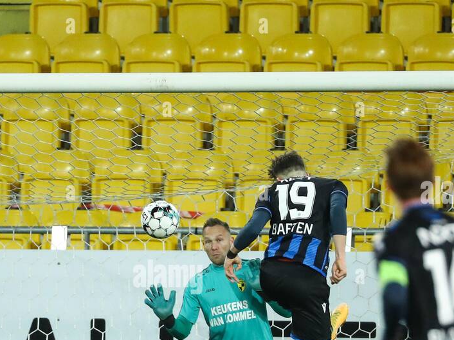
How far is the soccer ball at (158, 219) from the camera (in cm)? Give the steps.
Endpoints: (140, 219), (180, 219)
Physical span ~ 26.9 cm
Span in the image = 180 - 140 = 40 px
Focal length ~ 2050 px
Depth = focal length * physical span / span in the image = 2050 * 26.9 / 40 = 1378.6 cm
